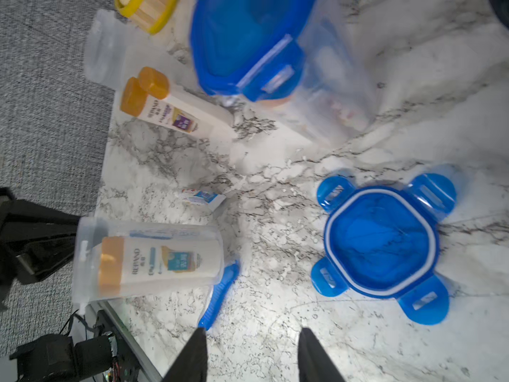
- TCP vertical move in camera frame for the lid at pixel [248, 57]: Up.
- fingertip advance needed to reach the lid at pixel [248, 57]: 8.0 cm.
